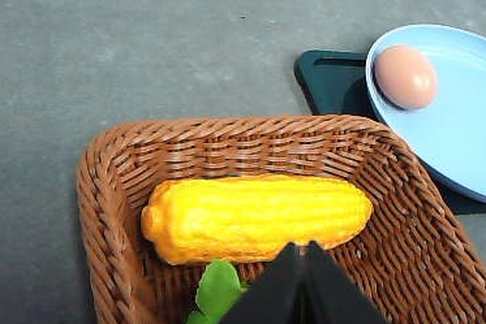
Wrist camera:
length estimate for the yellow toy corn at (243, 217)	13 cm
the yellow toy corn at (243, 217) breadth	4 cm
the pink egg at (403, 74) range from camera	47 cm
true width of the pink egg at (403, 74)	5 cm
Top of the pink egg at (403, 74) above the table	5 cm
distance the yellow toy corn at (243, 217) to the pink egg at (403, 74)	22 cm
